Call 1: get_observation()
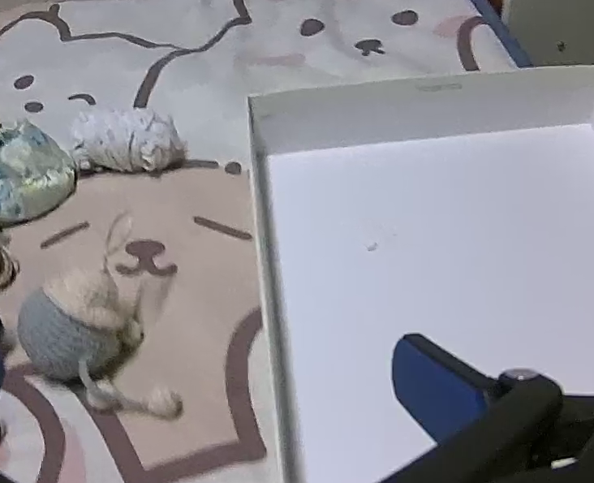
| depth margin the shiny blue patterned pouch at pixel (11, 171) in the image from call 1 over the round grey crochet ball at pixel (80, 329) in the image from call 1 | 9.7 cm |
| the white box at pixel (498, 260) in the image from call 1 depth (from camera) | 33.9 cm |
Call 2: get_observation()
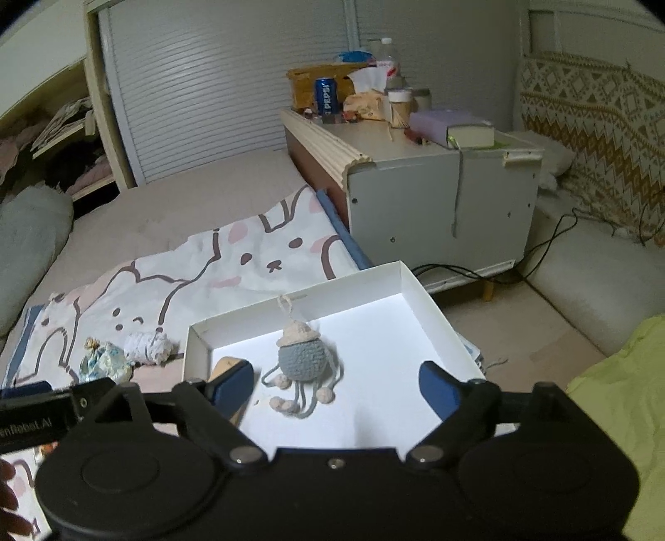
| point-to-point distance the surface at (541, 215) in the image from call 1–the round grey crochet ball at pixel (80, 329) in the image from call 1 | 27.9 cm |
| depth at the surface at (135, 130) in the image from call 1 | 38.2 cm |
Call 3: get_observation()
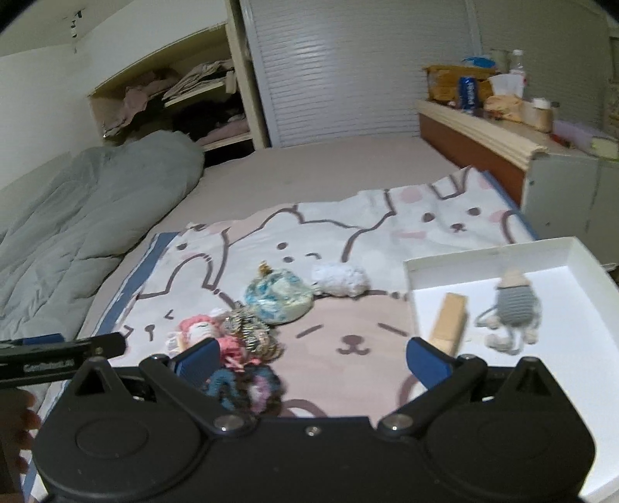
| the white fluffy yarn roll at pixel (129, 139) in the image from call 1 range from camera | 38.0 cm |
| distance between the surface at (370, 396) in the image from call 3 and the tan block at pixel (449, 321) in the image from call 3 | 10.7 cm |
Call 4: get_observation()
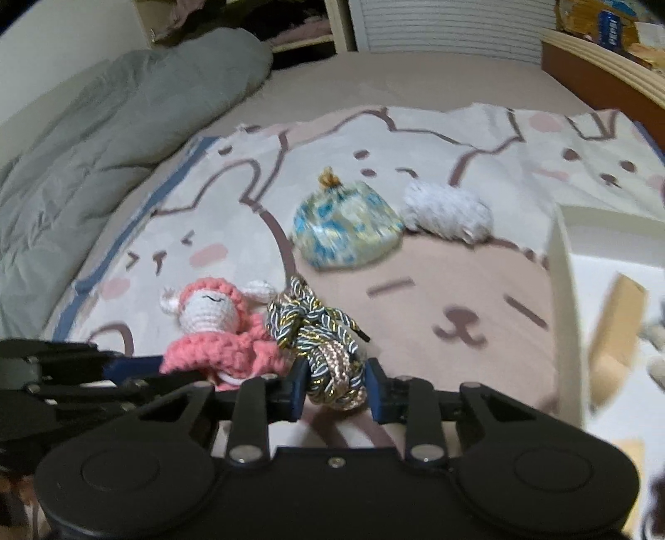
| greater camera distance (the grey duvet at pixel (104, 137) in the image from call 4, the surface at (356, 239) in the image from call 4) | the grey duvet at pixel (104, 137) in the image from call 4 |
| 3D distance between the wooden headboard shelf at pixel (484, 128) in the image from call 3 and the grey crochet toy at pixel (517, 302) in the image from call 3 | 41.6 cm |
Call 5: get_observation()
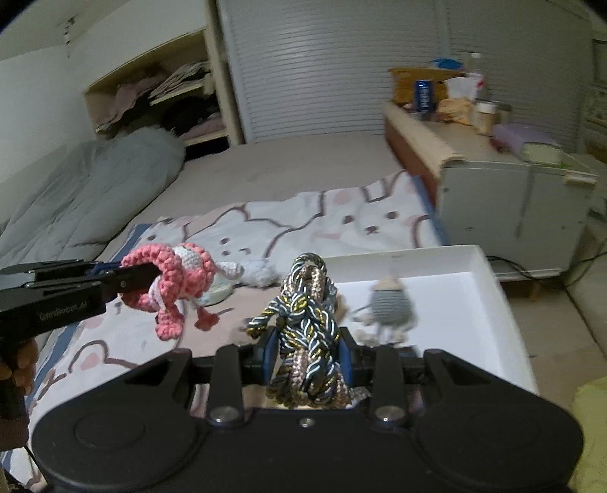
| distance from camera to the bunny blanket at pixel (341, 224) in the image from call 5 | 54.5 cm |
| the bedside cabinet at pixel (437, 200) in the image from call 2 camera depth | 45.4 cm |
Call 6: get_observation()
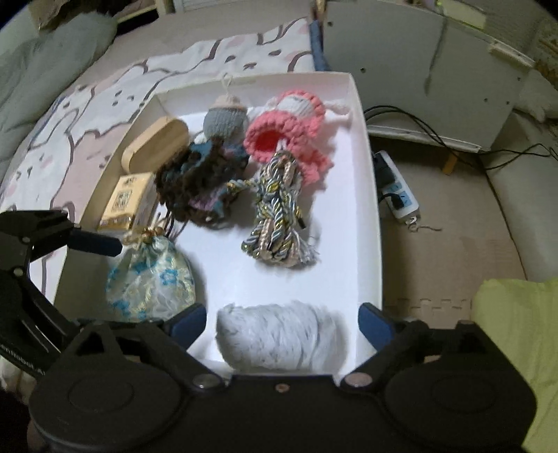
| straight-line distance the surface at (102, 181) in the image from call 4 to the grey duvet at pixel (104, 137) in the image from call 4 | 14.3 cm |
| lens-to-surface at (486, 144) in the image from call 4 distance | 33.0 cm |
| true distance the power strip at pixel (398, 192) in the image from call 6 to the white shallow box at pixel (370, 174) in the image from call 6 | 33.9 cm |
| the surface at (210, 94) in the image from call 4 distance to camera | 65.4 cm |
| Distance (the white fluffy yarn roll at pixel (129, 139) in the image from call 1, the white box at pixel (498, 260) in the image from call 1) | 24.4 cm |
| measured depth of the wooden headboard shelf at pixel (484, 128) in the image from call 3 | 47.2 cm |
